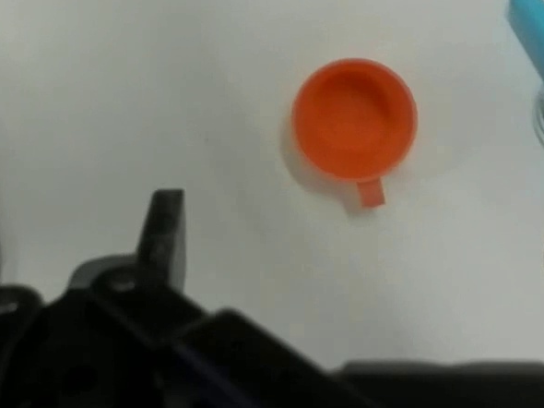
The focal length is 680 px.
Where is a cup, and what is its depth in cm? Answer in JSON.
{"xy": [355, 120], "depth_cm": 34.4}
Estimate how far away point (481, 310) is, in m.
0.361
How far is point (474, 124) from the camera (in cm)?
34.4
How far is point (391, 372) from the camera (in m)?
0.097
